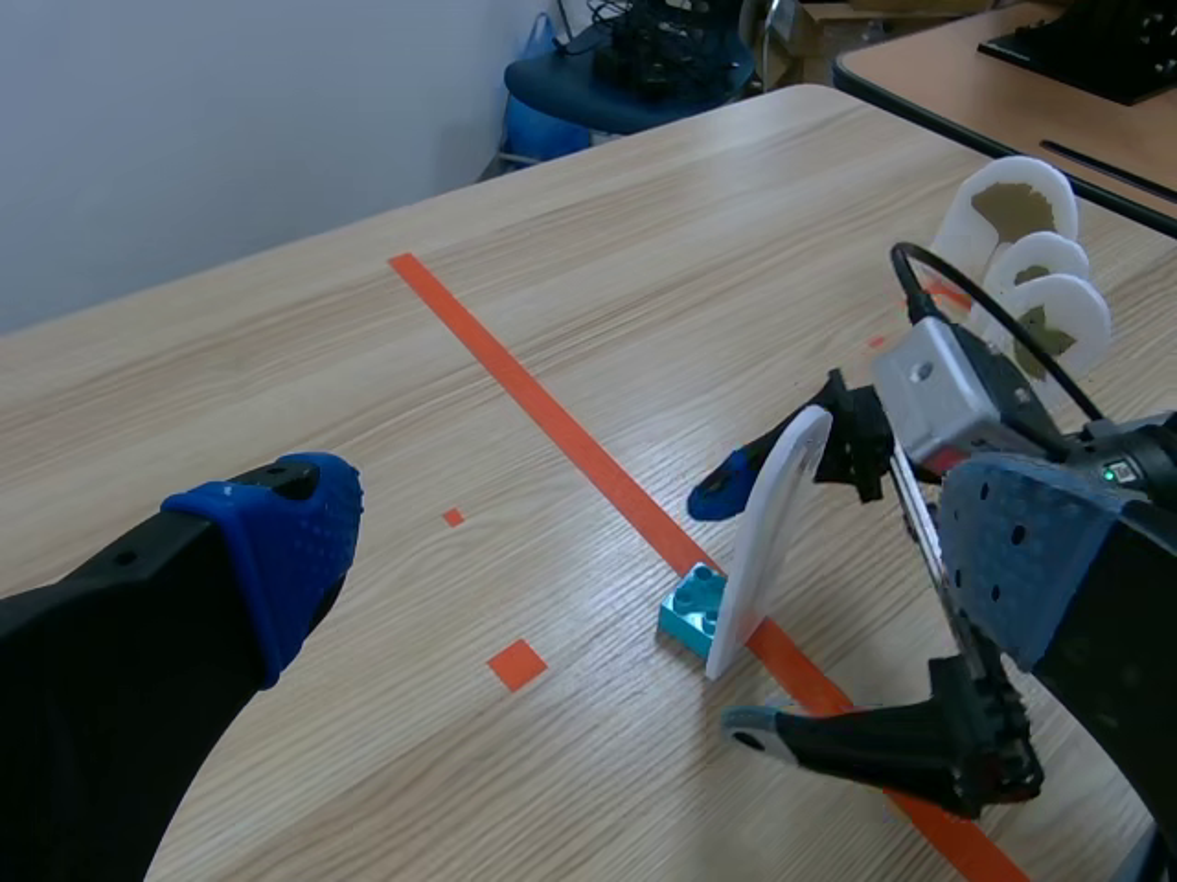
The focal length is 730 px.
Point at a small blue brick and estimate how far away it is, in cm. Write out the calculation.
Pixel: (694, 612)
Opposite edges: (677, 641), (720, 576)
Size in pixels = sqrt((720 - 677)^2 + (641 - 576)^2) = 78 px
True size: about 3.6 cm
Depth = focal length * true size / size in pixels = 730 * 3.6 / 78 = 33.7 cm
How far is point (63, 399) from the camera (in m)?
0.426
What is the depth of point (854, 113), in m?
0.715
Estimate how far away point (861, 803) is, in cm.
29.4
